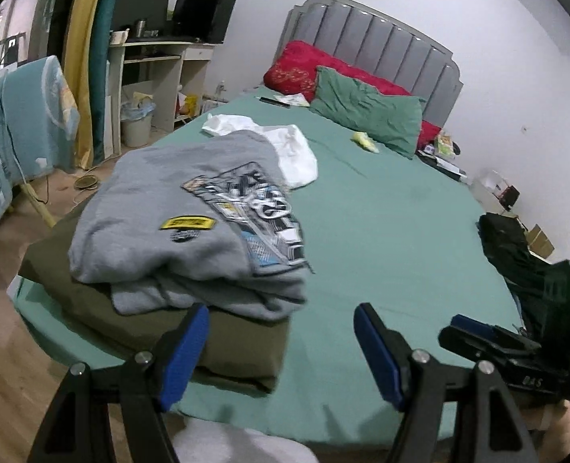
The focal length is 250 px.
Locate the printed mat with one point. No printed mat in view, so I can't say.
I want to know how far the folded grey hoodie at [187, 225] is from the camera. Close to 19.4 cm.
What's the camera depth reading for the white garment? Maybe 58.9 cm.
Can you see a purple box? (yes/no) No.
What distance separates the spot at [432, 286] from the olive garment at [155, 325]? approx 47.9 cm
